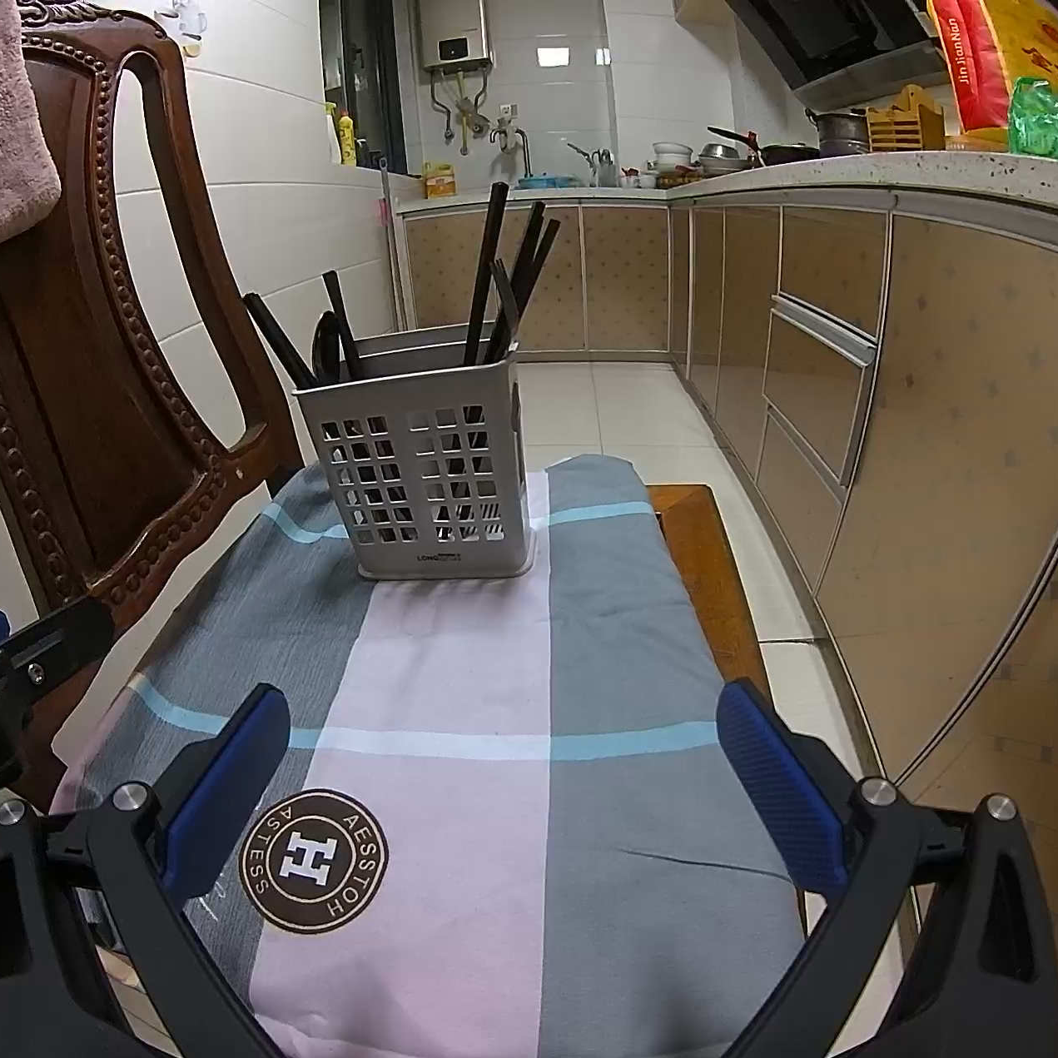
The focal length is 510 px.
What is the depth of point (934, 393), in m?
0.435
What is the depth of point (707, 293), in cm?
139.9
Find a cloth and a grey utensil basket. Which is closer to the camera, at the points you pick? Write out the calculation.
Cloth: at (586, 903), depth ~ 17.3 cm
Grey utensil basket: at (419, 444), depth ~ 31.7 cm
Comparison: 17.3 < 31.7
Closer: cloth
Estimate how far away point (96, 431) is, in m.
0.251
